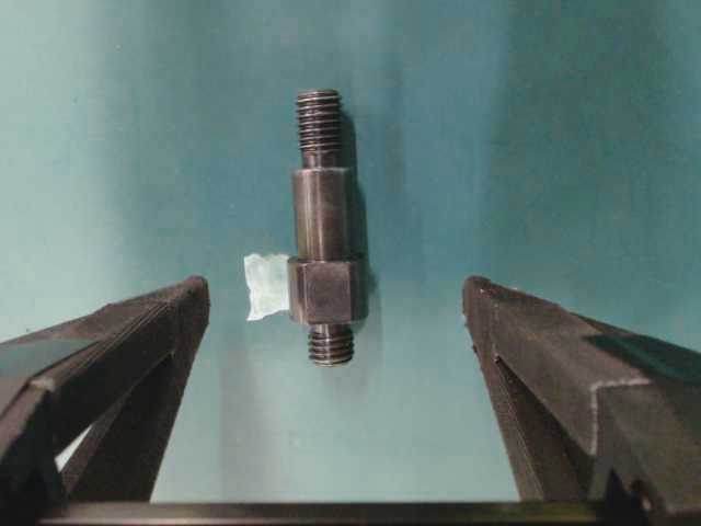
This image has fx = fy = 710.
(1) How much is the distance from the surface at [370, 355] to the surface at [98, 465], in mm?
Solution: 91
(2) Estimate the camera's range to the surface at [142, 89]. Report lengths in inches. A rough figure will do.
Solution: 7
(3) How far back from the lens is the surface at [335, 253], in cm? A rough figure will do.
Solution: 17
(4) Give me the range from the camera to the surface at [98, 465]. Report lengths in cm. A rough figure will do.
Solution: 11
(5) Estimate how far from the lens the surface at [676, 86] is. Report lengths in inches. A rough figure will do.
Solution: 7
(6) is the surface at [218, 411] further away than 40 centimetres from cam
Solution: Nope
